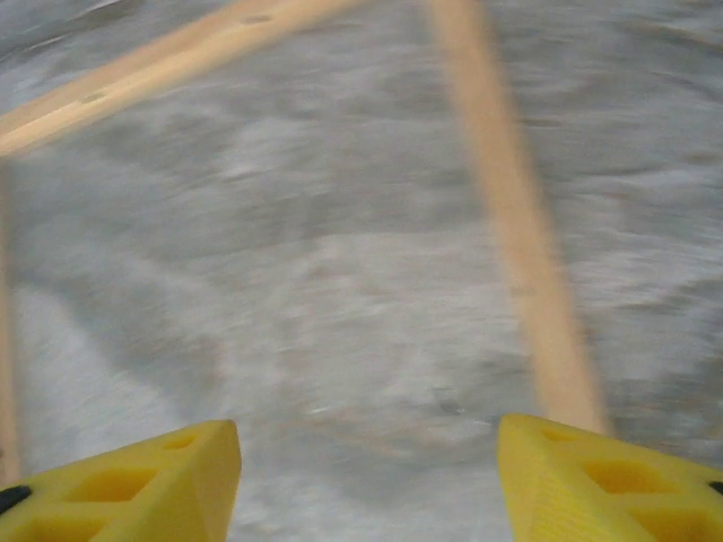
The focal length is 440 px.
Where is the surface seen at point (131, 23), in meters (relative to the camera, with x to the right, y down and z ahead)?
(-0.148, -0.159, 0.279)

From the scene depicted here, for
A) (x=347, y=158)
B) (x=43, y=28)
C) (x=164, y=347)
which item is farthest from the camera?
(x=43, y=28)

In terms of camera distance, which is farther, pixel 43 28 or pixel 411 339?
pixel 43 28

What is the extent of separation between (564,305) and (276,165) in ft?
0.519

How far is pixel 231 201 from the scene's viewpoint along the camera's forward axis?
24.2 cm

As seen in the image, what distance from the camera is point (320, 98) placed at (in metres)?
0.233

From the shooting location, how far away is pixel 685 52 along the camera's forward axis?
0.185m

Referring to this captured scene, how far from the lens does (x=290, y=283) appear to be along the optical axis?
227mm

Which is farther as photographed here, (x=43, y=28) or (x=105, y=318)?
(x=43, y=28)

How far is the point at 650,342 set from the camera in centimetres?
17.8

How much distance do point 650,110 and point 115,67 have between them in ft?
0.975

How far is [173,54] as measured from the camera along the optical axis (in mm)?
262

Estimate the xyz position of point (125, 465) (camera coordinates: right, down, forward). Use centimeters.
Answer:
(-3.9, 3.2, 7.1)

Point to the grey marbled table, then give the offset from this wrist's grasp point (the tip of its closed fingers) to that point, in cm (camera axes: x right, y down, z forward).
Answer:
[339, 282], offset (-1.3, -3.0, 12.6)

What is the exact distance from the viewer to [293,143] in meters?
0.235

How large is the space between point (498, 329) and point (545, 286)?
2.7cm

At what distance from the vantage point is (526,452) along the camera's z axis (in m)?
0.078

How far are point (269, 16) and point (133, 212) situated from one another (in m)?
0.138
